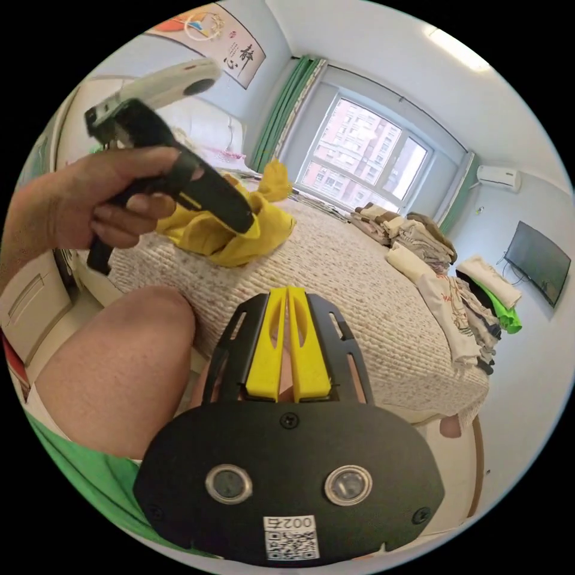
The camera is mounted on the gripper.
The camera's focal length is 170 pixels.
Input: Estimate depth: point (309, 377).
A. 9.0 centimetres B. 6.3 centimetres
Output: B
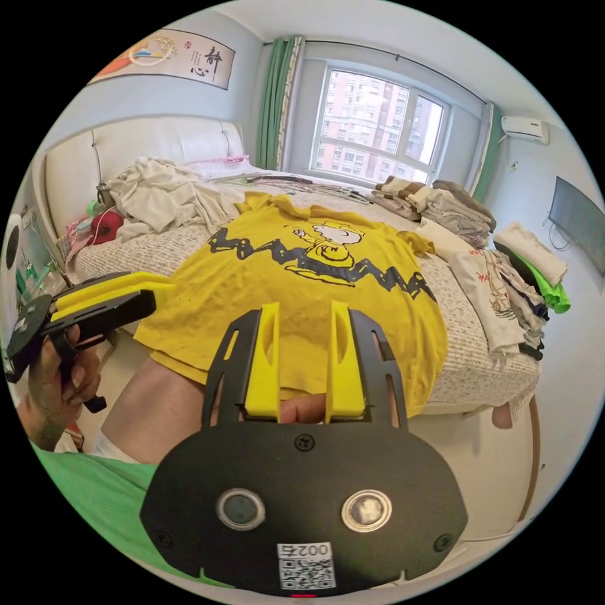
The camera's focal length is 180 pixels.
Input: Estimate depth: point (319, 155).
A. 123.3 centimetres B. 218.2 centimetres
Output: B
